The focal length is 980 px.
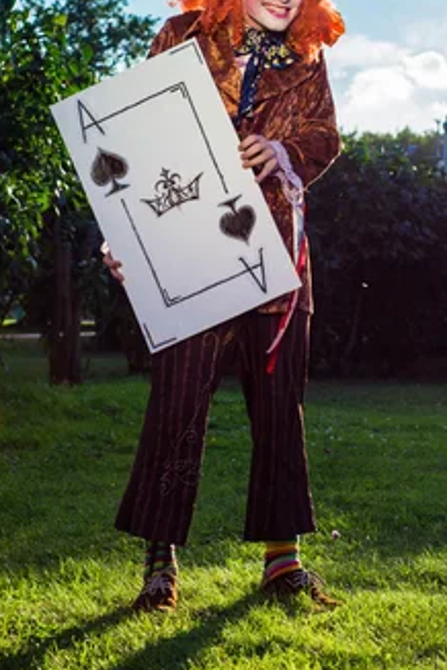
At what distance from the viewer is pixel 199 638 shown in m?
3.05

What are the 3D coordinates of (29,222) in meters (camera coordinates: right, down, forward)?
(-1.46, -0.85, 7.41)

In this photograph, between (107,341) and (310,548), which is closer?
(310,548)

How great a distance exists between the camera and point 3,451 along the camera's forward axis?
7.03 meters

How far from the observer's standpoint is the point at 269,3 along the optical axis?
345 centimetres

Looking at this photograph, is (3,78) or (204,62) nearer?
(204,62)

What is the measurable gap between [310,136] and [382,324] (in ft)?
37.6

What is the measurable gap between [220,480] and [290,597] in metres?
2.68

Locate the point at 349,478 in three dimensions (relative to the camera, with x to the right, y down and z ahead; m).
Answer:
(0.79, 0.88, 6.19)

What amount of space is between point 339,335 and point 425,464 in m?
7.96

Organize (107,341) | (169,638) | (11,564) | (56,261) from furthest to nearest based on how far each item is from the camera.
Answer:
(107,341), (56,261), (11,564), (169,638)

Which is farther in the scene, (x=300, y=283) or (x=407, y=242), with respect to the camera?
(x=407, y=242)

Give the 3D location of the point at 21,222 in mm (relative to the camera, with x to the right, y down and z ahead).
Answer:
(-1525, -855, 7427)

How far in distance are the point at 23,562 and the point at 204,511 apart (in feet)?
4.05

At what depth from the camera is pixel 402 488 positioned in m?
5.82

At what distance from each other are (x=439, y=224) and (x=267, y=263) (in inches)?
461

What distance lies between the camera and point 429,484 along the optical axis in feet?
19.5

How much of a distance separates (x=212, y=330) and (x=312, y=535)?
153 cm

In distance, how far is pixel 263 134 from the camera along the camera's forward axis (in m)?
3.48

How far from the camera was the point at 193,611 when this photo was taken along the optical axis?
3.35 metres

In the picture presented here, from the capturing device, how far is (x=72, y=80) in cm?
745

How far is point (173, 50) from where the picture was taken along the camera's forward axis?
3.32 meters

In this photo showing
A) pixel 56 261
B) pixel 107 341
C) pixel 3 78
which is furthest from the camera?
pixel 107 341
